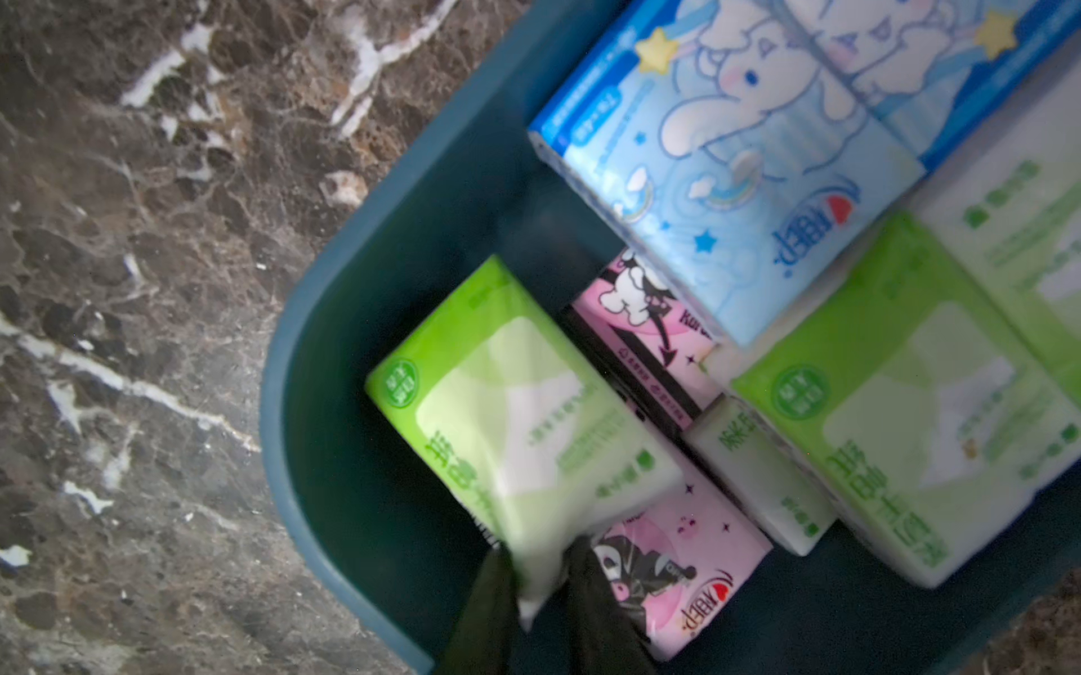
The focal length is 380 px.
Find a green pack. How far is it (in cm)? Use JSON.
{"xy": [929, 420], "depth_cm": 8.4}
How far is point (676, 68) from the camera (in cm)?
8.1
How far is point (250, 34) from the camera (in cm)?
13.0
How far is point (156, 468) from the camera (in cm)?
14.6
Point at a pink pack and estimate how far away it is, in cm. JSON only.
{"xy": [628, 307], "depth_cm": 11.6}
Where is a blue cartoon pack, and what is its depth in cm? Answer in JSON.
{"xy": [711, 139], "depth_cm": 8.2}
